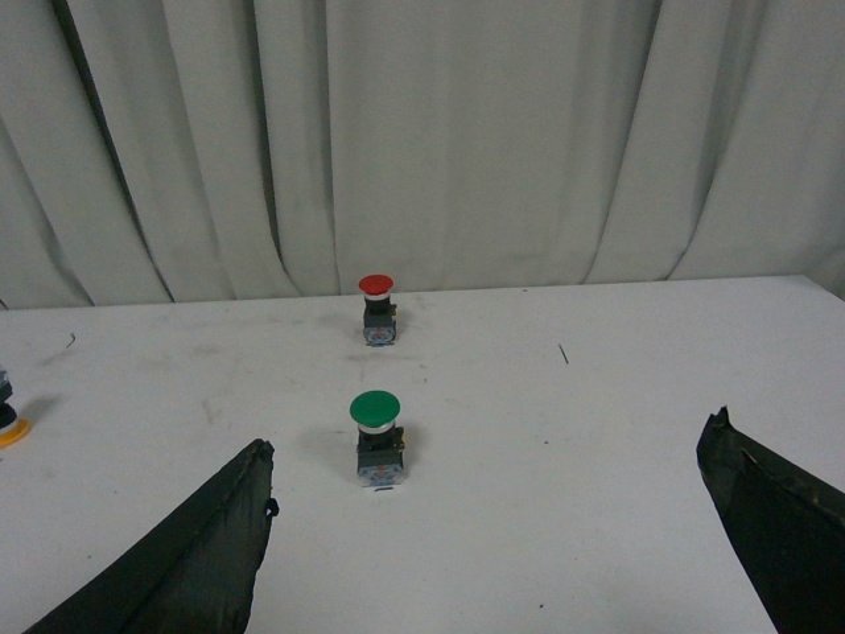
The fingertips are 268 millimeters off the table.
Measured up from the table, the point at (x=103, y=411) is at 0 millimeters.
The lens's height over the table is 340 millimeters.
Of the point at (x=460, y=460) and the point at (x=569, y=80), the point at (x=460, y=460) is lower.
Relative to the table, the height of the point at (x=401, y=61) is 291 millimeters.
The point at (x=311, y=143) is 210 millimeters above the table.
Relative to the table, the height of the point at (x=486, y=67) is 282 millimeters.
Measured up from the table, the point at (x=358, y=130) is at 223 millimeters.
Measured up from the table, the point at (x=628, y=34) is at 309 millimeters.
